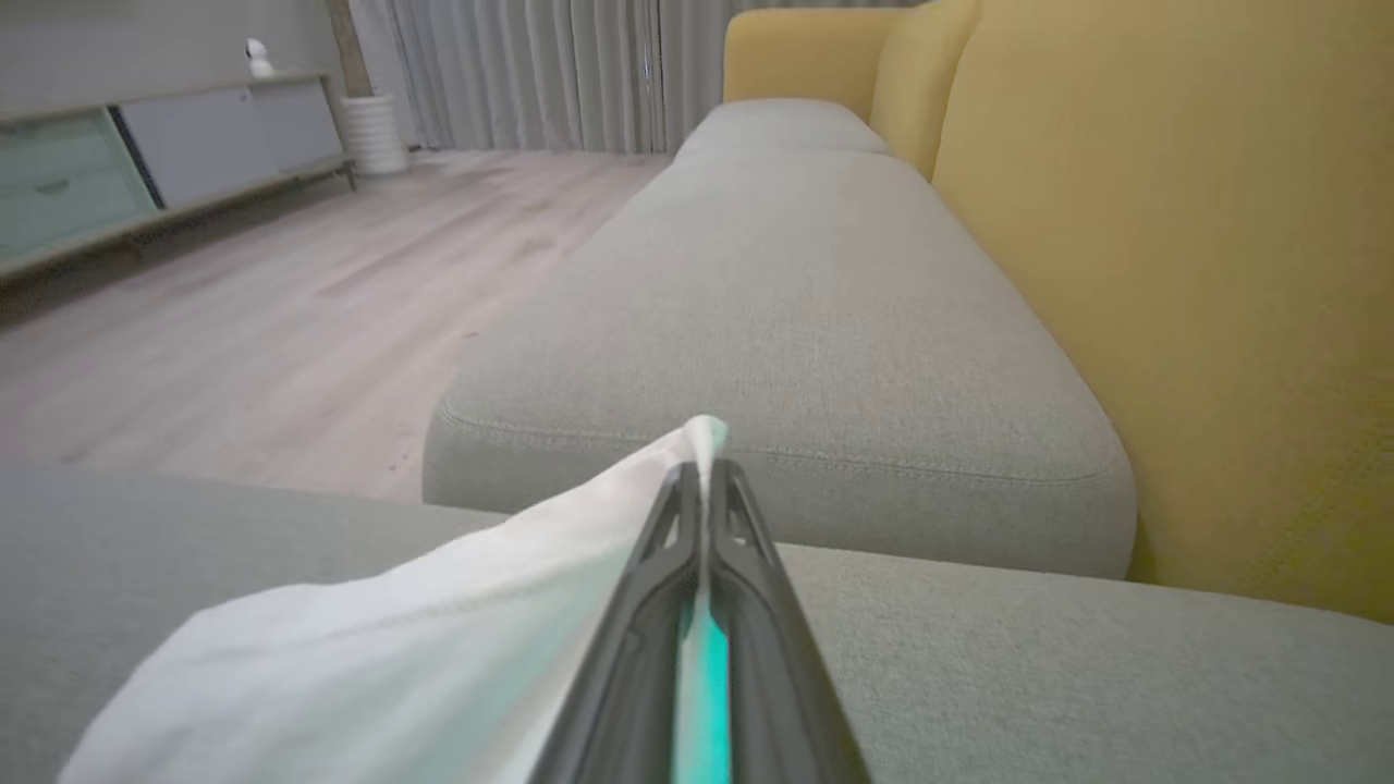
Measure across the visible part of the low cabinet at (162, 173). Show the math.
Real span ≈ 36.5 cm
Edge pixels: (142, 97), (175, 218)
Apparent span = √((175 - 142)² + (218 - 97)²) = 125 px
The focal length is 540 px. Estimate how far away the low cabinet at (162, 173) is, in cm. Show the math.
Distance from the camera = focal length · real span / apparent span = 540 · 36.5 / 125 = 157.7 cm
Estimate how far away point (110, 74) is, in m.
1.67
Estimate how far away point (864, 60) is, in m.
2.03
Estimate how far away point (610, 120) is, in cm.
310.6
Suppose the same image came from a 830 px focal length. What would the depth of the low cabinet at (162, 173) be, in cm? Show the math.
Distance from the camera = focal length · real span / apparent span = 830 · 36.5 / 125 = 242.4 cm
